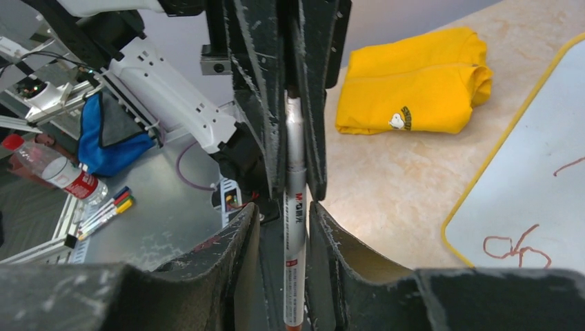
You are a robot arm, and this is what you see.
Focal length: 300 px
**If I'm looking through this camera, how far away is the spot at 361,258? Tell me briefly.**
About 8.5 cm.

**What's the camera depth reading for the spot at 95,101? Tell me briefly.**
It's about 87.0 cm away.

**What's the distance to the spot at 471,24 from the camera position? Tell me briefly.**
Roughly 69.2 cm.

